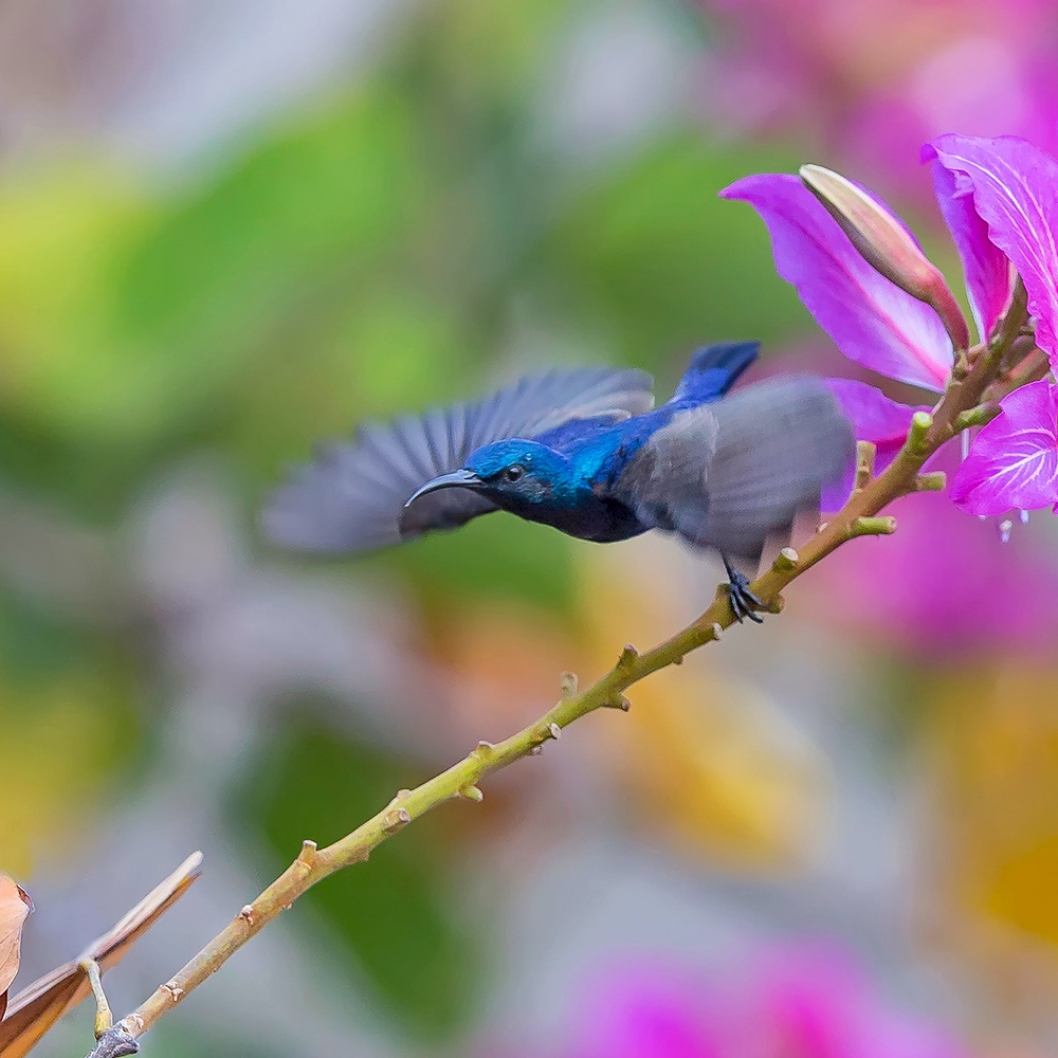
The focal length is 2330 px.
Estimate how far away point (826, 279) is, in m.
0.427
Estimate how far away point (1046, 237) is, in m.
0.397
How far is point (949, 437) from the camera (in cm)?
39.0
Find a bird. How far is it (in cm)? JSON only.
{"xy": [586, 466], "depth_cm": 43.1}
